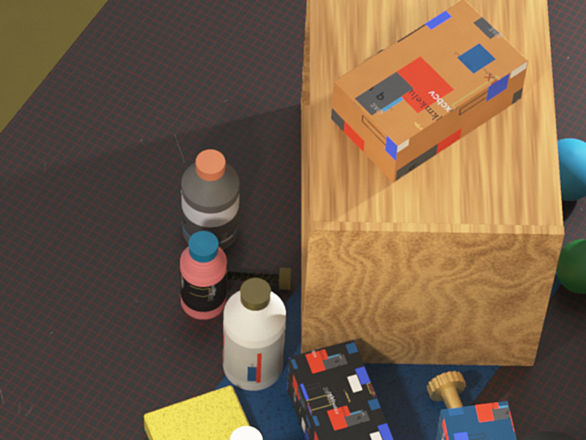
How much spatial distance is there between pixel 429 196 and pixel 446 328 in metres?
0.184

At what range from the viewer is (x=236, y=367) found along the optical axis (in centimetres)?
239.3

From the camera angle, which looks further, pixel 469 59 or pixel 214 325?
pixel 214 325

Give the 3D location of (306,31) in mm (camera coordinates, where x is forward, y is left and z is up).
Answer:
(2497, -14, 198)

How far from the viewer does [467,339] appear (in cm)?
240.3

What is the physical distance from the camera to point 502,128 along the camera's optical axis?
2.302m

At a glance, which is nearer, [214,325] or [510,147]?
[510,147]

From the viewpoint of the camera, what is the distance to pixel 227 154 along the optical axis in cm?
258.1

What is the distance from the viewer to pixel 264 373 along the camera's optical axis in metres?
2.397

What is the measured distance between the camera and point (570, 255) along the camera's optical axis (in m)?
2.461

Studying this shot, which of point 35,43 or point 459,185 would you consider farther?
point 35,43

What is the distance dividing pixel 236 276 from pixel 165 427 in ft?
0.664

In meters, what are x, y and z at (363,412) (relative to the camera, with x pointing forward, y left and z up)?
(2.335, -0.070, -0.189)

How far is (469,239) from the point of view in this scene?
2.245 metres

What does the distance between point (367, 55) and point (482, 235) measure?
23.2cm

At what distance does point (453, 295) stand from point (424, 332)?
0.076 metres

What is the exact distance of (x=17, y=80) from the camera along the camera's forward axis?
361.9cm
